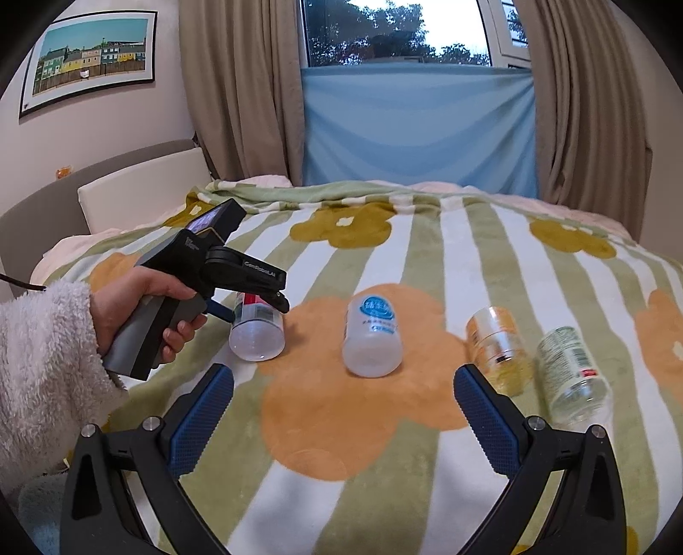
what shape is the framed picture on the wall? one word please rectangular
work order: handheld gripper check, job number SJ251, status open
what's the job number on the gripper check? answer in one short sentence the job number is SJ251.
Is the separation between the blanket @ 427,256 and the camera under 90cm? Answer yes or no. yes
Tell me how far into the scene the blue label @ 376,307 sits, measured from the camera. around 27.1cm
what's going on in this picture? a hand in a fluffy sleeve holds a dark gripper device near some bottles lying on a striped, flowery bed cover, with a curtained window behind.
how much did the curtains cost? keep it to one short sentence i can't tell what the curtains cost from a photo.
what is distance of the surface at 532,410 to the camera around 18.4cm
